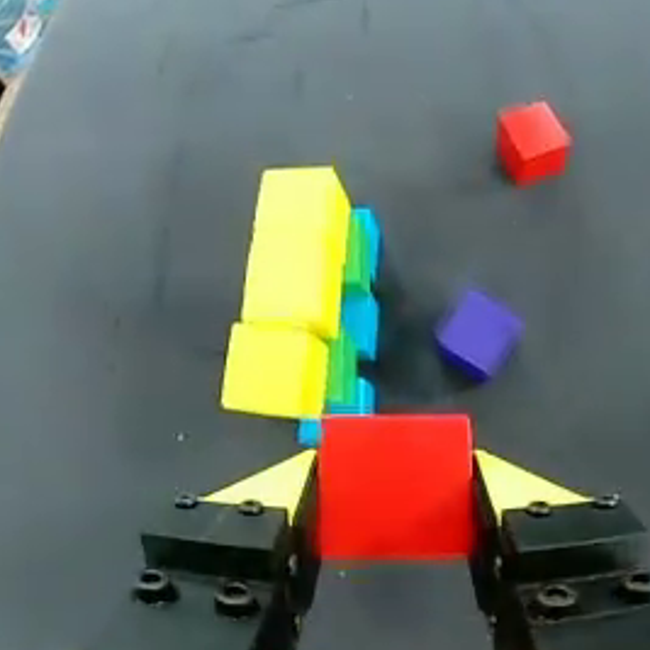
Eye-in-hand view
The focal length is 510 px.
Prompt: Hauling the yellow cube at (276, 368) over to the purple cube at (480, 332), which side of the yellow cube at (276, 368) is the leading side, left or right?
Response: Right

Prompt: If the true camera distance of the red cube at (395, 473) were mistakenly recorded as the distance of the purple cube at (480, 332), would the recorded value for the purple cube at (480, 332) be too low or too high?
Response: Too low

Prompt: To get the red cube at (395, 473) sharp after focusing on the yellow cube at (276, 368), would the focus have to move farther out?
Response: No

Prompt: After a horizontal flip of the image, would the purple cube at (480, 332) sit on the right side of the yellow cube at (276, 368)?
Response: No

